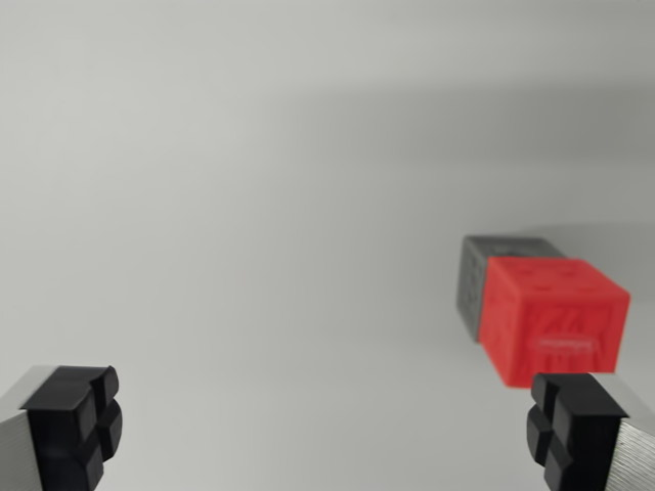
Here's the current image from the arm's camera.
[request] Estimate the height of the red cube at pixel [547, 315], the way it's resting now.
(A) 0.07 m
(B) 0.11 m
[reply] (B)
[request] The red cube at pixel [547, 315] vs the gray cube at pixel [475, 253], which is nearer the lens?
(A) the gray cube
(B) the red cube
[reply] (B)
